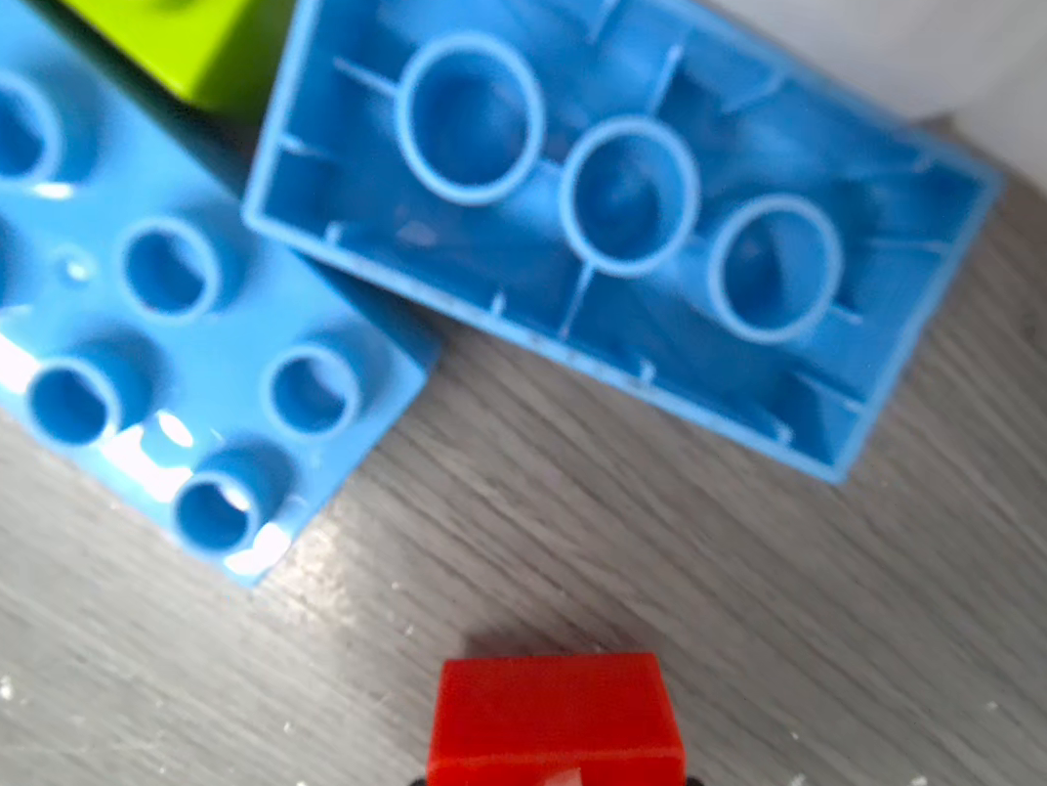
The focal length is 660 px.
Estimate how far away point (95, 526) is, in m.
0.09
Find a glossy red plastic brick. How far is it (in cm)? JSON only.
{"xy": [554, 759], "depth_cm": 7.9}
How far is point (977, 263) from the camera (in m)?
0.09
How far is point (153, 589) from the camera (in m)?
0.09
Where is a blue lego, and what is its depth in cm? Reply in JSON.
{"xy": [678, 213], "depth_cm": 6.3}
